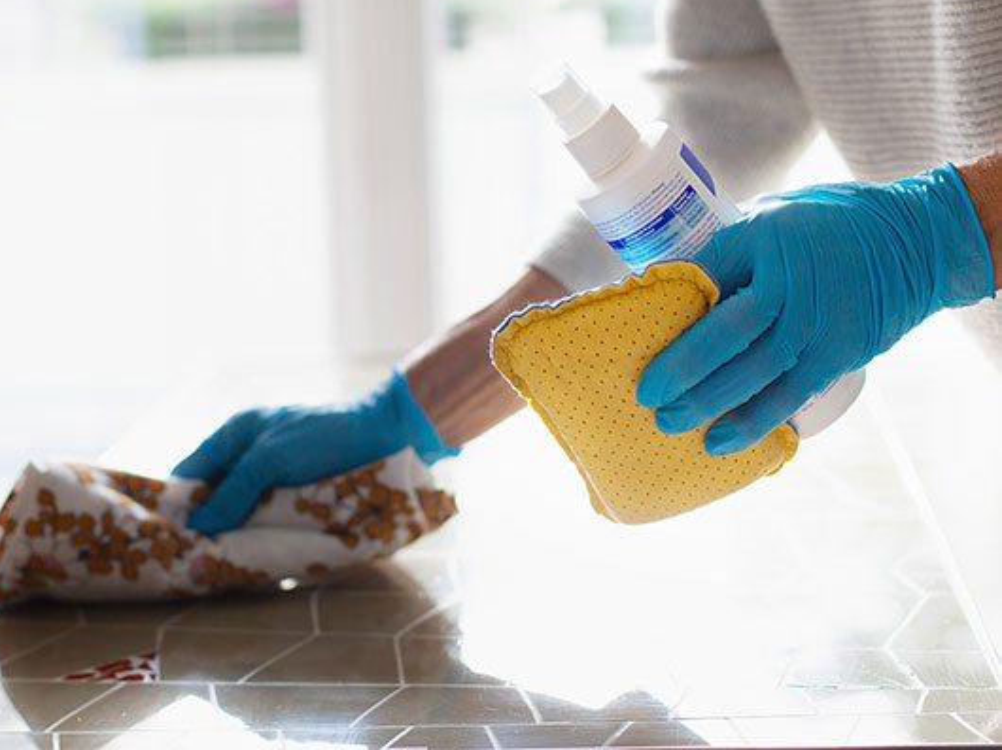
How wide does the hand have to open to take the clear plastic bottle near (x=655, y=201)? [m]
0.058 m
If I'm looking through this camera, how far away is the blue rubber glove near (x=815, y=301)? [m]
1.005 m
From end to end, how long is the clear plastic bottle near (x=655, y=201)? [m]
0.218 m
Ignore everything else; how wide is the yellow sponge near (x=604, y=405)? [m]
0.102 m
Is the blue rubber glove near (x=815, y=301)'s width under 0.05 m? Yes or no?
no
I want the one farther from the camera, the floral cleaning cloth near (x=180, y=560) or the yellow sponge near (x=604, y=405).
the floral cleaning cloth
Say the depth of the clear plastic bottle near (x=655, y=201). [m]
1.003 m
